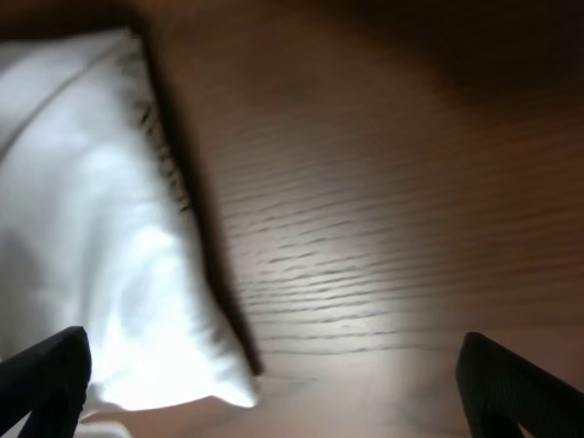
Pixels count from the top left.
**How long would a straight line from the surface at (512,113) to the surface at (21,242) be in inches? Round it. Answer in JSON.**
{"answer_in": 9}

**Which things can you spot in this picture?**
A piece of white fabric, a brown wood-grained surface, and two dark gripper tips at the lower corners.

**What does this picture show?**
It shows a close view of white fabric lying on a brown surface with visible wood grain, with dark gripper tips at the lower corners.

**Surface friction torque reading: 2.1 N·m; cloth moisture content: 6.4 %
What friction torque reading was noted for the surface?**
2.1 N·m

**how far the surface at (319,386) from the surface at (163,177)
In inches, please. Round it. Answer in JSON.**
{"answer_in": 5}

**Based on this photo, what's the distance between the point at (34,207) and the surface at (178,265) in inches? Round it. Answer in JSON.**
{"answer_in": 3}

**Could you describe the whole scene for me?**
The camera looks closely at a brown wood-grained surface, with folded or rumpled white cloth along the left side. Two black gripper tips poke in at the bottom left and bottom right. The image is a bit blurry, and the upper right is in darker shade.

